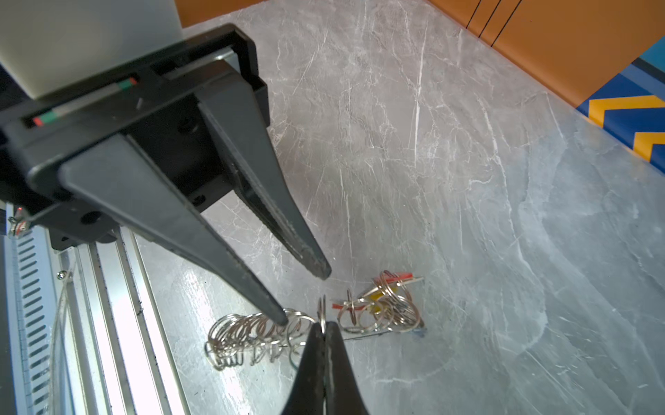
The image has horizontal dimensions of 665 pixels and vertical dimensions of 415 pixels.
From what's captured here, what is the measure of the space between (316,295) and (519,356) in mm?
234

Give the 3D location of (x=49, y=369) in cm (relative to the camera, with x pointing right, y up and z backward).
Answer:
(-28.3, -16.3, -24.0)

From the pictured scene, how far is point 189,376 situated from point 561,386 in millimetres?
393

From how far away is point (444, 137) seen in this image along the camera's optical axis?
1.254ft

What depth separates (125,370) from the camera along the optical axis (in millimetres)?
244

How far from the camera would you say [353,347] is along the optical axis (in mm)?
257

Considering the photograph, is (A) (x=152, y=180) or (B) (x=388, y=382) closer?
(A) (x=152, y=180)

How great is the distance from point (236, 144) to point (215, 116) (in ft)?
0.04

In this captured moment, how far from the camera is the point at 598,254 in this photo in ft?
1.02

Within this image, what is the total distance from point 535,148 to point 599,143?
0.12 m

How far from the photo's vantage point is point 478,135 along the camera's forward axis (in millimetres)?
387

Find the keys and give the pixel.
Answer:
[381, 305]

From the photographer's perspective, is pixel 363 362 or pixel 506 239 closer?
pixel 363 362

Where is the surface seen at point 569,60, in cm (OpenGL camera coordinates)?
(44.8, 24.0, -42.6)

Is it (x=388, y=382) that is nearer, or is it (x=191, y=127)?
(x=191, y=127)

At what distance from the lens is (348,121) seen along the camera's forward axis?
39.0cm

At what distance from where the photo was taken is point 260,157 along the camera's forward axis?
0.09 meters

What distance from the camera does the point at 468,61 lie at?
465mm

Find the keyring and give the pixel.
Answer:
(252,334)
